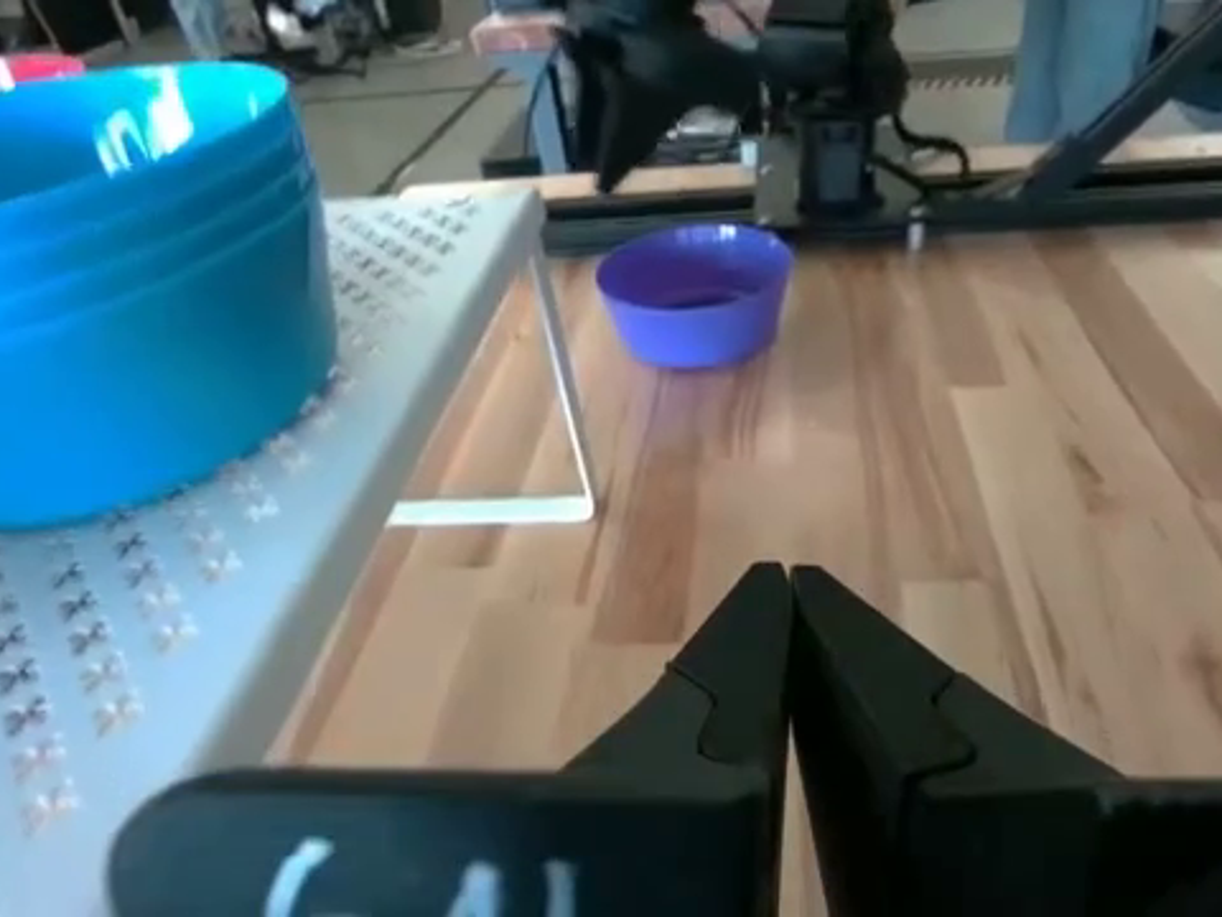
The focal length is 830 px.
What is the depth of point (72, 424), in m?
0.16
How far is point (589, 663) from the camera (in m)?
0.33
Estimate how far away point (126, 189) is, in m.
0.14
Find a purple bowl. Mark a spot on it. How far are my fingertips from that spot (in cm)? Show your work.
Where the fingertips would meet: at (800, 610), depth ≈ 11.0 cm
Purple bowl: at (693, 281), depth ≈ 54.3 cm
Ahead = object depth - fingertip depth = 54.3 - 11.0 = 43.3 cm
Right of the fingertips ≈ -3.0 cm
Down from the fingertips ≈ -14.0 cm
Straight-line distance = √(ahead² + right² + down²) = √(43.3² + (-3.0)² + (-14.0)²) = 45.6 cm
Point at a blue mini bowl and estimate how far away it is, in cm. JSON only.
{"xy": [1, 301], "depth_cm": 13.7}
